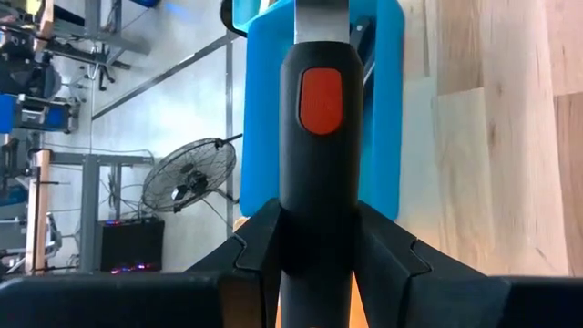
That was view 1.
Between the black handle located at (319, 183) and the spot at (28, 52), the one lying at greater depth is the spot at (28, 52).
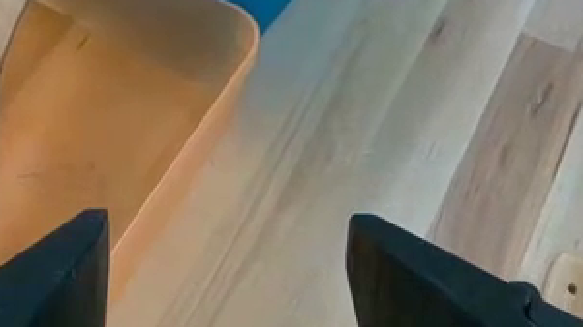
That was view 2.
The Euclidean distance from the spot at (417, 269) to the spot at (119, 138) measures 0.9 feet.
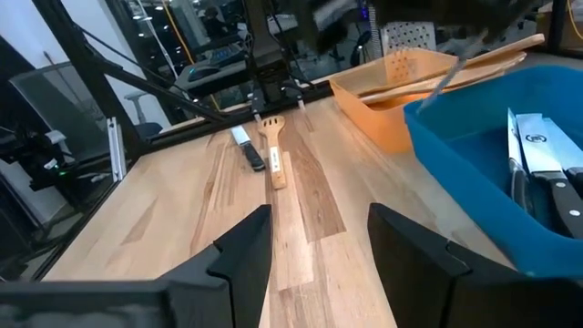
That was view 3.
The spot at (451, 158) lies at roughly 0.9 feet from the camera.
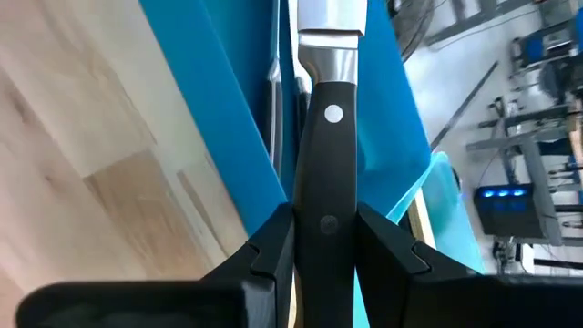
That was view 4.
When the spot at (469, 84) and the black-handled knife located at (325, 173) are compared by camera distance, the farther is the spot at (469, 84).
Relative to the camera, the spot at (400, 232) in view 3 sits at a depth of 0.3 feet.
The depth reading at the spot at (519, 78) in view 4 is 13.0 feet.
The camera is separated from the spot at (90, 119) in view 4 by 0.5 feet.
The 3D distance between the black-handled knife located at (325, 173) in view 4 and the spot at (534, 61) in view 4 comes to 16.1 feet.
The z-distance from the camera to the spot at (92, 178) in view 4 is 0.5 feet.
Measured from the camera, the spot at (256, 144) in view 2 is 1.1 feet away.
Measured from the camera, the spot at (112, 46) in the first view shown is 10.2 feet away.
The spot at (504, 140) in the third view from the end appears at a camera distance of 1.2 feet.
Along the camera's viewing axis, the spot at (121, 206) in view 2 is 1.0 feet out.
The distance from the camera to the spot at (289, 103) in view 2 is 1.1 feet.
